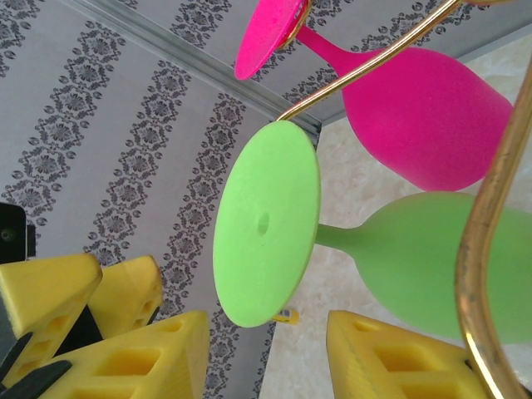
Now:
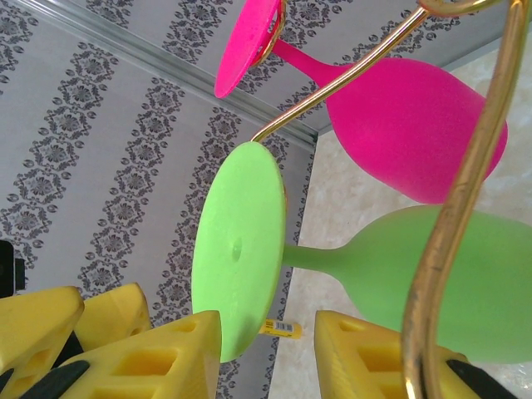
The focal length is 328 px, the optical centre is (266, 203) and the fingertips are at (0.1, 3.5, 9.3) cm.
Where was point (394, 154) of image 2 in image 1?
[408, 142]
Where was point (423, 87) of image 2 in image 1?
[440, 76]
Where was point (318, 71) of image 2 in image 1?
[339, 59]
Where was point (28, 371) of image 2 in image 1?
[46, 335]
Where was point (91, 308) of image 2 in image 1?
[106, 278]
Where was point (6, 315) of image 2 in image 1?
[24, 279]
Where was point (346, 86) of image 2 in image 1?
[368, 74]
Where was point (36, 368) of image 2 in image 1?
[53, 334]
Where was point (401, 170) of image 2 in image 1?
[413, 158]
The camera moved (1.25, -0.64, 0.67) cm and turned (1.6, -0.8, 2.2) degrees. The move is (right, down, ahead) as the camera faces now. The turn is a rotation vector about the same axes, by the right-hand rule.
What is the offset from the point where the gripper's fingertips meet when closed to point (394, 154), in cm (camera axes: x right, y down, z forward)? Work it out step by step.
Match in image 1: (408, 142)
Lens distortion: small
Corrected for the turn = (408, 142) rotated by (-1.6, 0.8, -2.2) degrees = (410, 146)
Disparity in x = 410 - 394 = 16 px
Pixels from centre = 410 - 266 = 144 px
Depth = (focal length · move right - pixels from centre · move ahead) / disparity = (328 · 1.25 - 144 · 0.67) / 16 = (410 - 96.48) / 16 = 313.52 / 16 = 19.6 cm
Right of the camera = (x - centre x) · depth / focal length = (394 - 266) · 19.6 / 328 = 7.6 cm
Down from the camera = (y - centre y) · depth / focal length = (154 - 203) · 19.6 / 328 = -2.9 cm
From the fingertips = (right, down, depth) - fingertips = (7.6, -2.9, 19.6) - (0.1, 3.5, 9.3) = (7.5, -6.4, 10.3) cm
Between the fingers? no
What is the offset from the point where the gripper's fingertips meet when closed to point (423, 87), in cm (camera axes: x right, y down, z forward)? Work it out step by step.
Match in image 1: (440, 76)
Lens distortion: small
Corrected for the turn = (440, 76) rotated by (-1.6, 0.8, -2.2) degrees = (439, 79)
Disparity in x = 439 - 423 = 16 px
Pixels from centre = 439 - 266 = 173 px
Depth = (focal length · move right - pixels from centre · move ahead) / disparity = (328 · 1.25 - 173 · 0.67) / 16 = (410 - 115.91) / 16 = 294.09 / 16 = 18.4 cm
Right of the camera = (x - centre x) · depth / focal length = (423 - 266) · 18.4 / 328 = 8.8 cm
Down from the camera = (y - centre y) · depth / focal length = (87 - 203) · 18.4 / 328 = -6.5 cm
From the fingertips = (right, down, depth) - fingertips = (8.8, -6.5, 18.4) - (0.1, 3.5, 9.3) = (8.7, -10.0, 9.1) cm
Between the fingers? no
